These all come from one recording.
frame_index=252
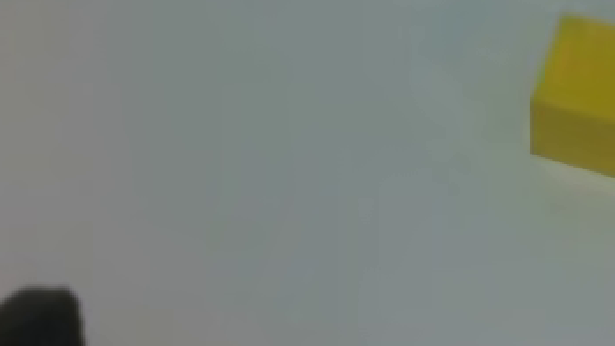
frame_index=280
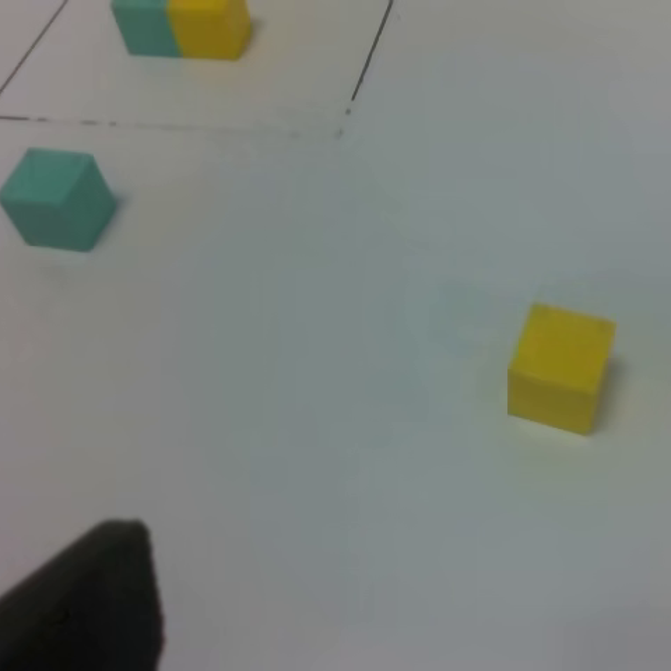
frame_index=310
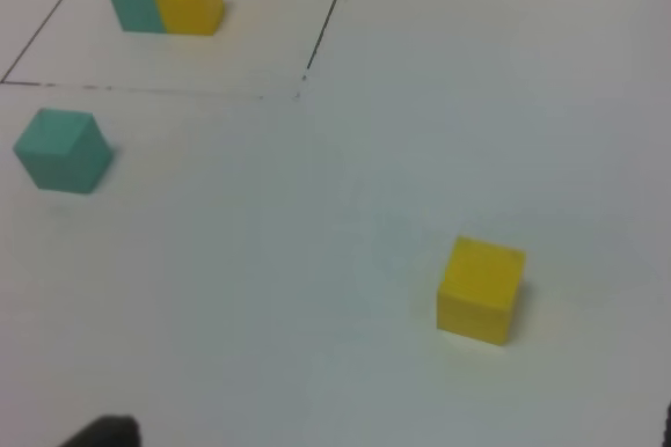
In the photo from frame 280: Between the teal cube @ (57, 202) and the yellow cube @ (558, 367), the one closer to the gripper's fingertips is the yellow cube.
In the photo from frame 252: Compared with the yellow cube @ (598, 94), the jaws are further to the left in the image.
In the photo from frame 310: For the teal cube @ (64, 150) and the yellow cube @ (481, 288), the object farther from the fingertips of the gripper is the teal cube.
